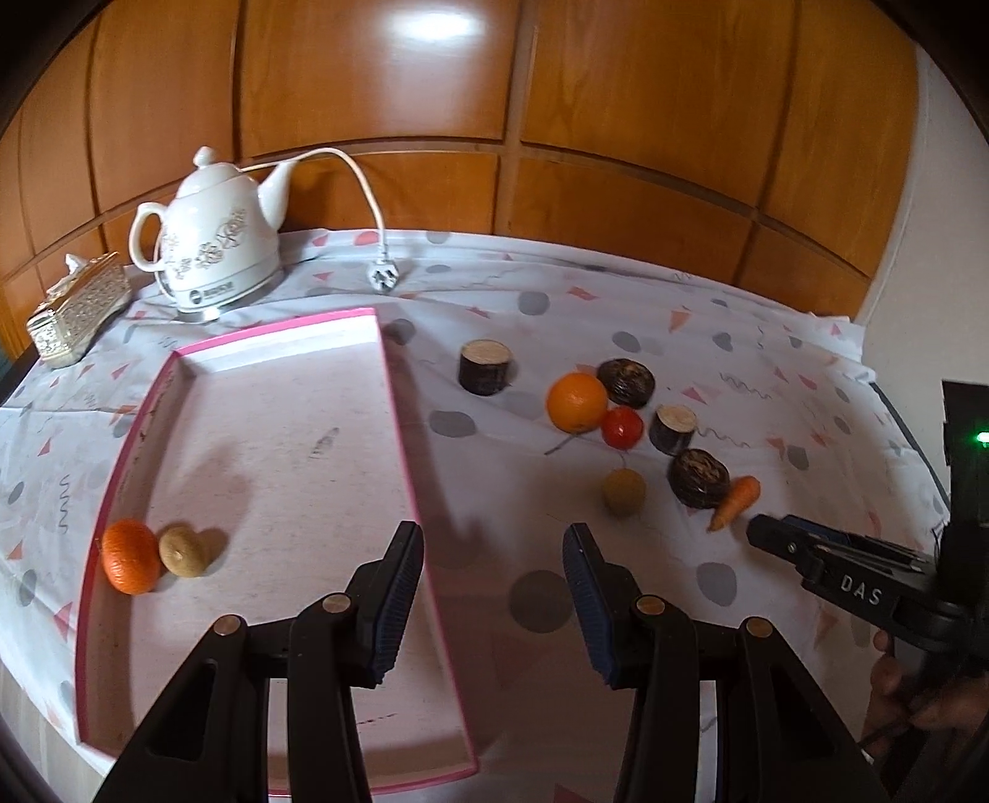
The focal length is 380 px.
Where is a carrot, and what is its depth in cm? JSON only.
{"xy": [734, 502], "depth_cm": 20.5}
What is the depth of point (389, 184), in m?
0.403
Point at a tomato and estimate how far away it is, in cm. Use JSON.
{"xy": [623, 428], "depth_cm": 23.5}
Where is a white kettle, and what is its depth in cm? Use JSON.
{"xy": [211, 248], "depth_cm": 27.7}
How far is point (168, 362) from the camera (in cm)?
21.9
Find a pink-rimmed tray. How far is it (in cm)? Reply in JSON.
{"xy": [309, 412], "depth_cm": 23.1}
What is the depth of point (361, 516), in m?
0.182
